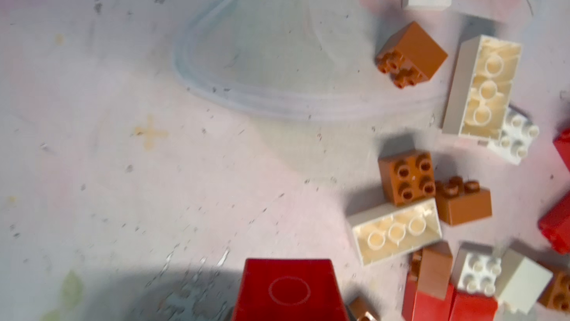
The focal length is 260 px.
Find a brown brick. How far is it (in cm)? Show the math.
Position in the image: (407, 174)
Edge pixels: (402, 153), (414, 200)
Apparent span = √((414 - 402)² + (200 - 153)²) = 49 px
True span ≈ 3.3 cm
Distance = focal length · true span / apparent span = 260 · 3.3 / 49 = 17.5 cm
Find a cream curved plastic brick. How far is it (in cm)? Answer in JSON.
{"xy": [487, 62], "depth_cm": 18.5}
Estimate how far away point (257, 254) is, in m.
0.214
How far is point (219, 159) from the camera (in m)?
0.201
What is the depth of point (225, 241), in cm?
21.1
